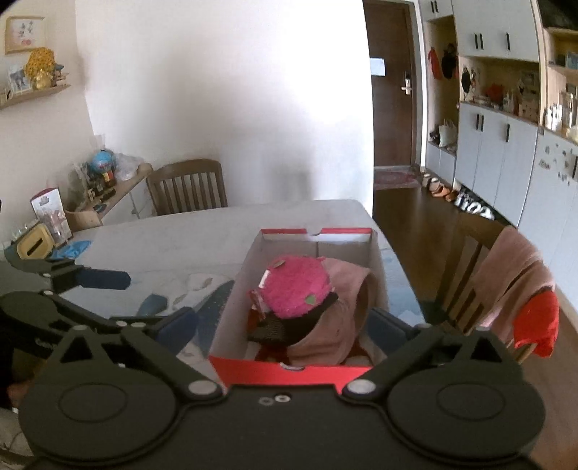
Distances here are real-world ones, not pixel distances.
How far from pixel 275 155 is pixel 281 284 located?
1.23 m

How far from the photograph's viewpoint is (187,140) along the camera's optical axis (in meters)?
1.35

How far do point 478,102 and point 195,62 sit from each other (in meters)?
2.39

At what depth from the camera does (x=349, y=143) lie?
1395 mm

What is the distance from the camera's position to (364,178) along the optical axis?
150.8cm

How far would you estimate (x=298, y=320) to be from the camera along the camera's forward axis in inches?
13.45

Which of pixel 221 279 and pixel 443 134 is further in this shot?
pixel 443 134

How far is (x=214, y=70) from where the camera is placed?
1.15m

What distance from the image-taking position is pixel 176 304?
51.4cm

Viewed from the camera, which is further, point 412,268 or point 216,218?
point 412,268

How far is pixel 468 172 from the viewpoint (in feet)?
6.70

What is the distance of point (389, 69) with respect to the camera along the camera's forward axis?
241.0 cm

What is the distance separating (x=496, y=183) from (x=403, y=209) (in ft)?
3.00

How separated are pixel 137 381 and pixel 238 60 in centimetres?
147.5

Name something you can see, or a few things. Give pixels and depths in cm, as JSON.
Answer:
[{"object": "ball", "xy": [296, 287], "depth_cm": 33.2}, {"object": "box", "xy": [289, 371], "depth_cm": 26.5}]

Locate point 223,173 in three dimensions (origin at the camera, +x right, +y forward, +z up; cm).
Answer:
(-34.6, 147.5, 42.0)

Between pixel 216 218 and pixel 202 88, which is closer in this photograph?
pixel 216 218

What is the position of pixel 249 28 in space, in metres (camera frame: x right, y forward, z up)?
(-0.177, 1.026, 1.112)
